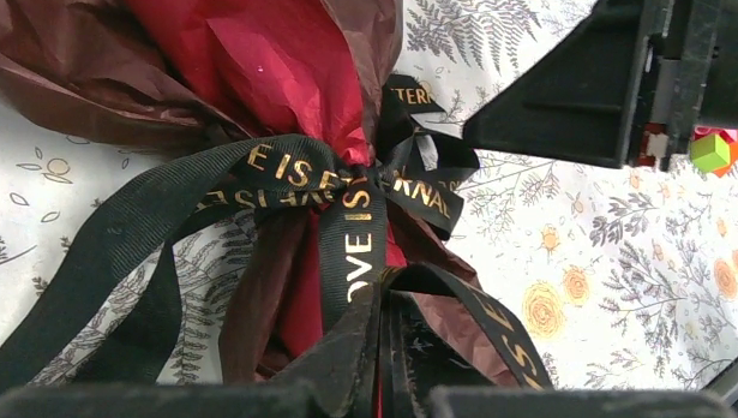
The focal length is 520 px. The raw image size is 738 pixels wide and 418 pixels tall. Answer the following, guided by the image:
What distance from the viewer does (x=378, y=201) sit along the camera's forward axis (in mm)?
192

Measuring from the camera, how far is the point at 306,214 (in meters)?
0.197

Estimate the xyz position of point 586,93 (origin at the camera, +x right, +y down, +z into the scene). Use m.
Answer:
(0.095, -0.051, 0.223)

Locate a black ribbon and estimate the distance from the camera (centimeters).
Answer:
(346,198), 19.0 centimeters

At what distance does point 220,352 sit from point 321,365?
12.8 cm

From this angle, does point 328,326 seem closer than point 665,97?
Yes

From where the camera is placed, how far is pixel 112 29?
18.2 centimetres

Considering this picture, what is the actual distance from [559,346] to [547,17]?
11.03 inches

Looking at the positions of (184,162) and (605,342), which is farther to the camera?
(605,342)

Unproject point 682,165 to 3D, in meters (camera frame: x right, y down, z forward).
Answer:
(0.303, -0.043, 0.484)

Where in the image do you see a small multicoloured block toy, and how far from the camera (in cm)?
(717, 150), 48.1 cm

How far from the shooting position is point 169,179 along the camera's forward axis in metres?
0.176

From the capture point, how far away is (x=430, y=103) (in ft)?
1.089

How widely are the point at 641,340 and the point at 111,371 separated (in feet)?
1.150

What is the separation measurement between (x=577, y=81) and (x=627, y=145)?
1.42 inches

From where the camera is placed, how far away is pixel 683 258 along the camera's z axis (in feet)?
1.426

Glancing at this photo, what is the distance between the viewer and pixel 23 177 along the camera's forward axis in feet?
0.676

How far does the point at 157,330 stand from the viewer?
0.638ft

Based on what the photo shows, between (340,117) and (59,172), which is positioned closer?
(340,117)
